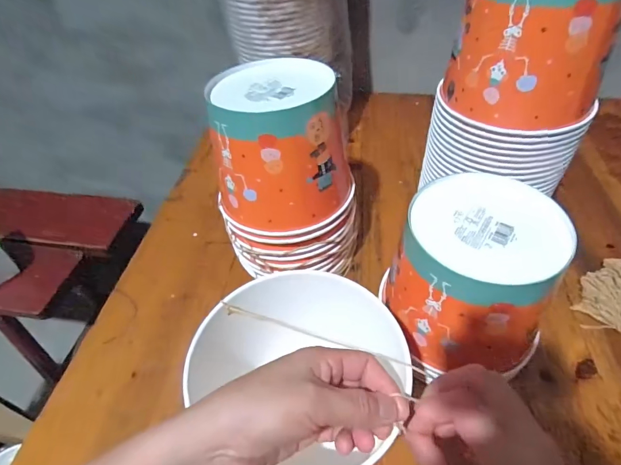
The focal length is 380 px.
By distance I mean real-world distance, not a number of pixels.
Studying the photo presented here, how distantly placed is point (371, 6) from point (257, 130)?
515 millimetres

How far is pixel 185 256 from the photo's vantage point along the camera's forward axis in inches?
21.21

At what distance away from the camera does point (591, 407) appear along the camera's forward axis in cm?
36.5

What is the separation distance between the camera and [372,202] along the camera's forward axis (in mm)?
582

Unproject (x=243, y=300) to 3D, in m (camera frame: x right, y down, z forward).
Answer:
(-0.058, 0.059, 0.329)

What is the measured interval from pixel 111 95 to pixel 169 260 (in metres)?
0.748

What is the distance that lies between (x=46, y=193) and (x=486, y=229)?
3.850 ft

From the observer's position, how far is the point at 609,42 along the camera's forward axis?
0.328m

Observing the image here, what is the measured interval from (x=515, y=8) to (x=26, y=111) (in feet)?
3.827

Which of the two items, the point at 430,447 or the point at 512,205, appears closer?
the point at 430,447

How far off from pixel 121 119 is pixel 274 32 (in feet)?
2.414

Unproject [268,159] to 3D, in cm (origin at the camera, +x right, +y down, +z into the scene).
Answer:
(-4.0, -7.0, 35.8)

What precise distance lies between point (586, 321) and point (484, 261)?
224 mm

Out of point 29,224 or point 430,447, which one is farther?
point 29,224

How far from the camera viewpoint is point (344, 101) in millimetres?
681

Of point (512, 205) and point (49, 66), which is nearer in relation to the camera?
point (512, 205)

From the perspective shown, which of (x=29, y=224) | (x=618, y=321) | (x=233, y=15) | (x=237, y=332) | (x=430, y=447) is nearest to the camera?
(x=430, y=447)

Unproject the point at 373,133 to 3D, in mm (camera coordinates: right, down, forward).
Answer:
(119, -188, 714)

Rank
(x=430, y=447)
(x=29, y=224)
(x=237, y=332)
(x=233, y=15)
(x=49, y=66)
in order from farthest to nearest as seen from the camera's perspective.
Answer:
(x=29, y=224)
(x=49, y=66)
(x=233, y=15)
(x=237, y=332)
(x=430, y=447)

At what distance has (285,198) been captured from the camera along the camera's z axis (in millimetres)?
388

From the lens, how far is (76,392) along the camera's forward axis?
392 mm

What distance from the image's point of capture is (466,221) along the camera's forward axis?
0.337m

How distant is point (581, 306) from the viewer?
1.429ft
